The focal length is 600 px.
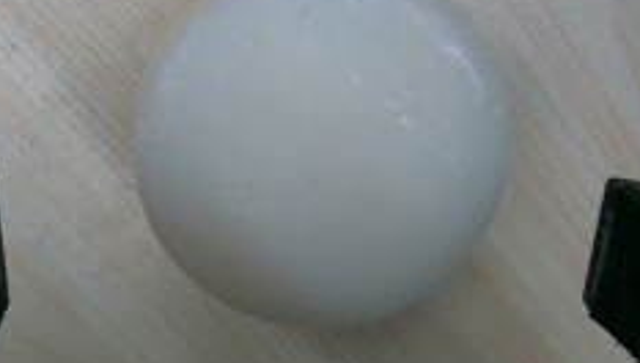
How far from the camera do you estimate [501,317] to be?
0.15m

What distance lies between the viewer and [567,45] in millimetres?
135

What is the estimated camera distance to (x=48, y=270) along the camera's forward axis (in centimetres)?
13.8

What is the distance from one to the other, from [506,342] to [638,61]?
0.07m

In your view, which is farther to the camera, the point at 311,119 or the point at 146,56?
the point at 146,56

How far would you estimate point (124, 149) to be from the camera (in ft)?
0.43

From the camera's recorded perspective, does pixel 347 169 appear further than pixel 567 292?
No

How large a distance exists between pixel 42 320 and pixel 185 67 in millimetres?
84

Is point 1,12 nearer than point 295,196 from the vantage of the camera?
No

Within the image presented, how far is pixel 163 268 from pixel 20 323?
0.128ft

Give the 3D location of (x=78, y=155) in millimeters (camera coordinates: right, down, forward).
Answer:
(-55, -6, 131)

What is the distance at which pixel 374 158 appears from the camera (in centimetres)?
9.8

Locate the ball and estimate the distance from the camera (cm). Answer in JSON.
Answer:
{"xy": [322, 138], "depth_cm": 9.6}

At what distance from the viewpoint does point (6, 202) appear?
0.435ft

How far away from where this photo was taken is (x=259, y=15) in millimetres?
93

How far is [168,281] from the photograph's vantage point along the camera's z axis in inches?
5.55

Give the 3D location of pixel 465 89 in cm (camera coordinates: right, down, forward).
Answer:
(2.3, -1.5, 10.0)

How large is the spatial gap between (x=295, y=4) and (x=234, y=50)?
12mm
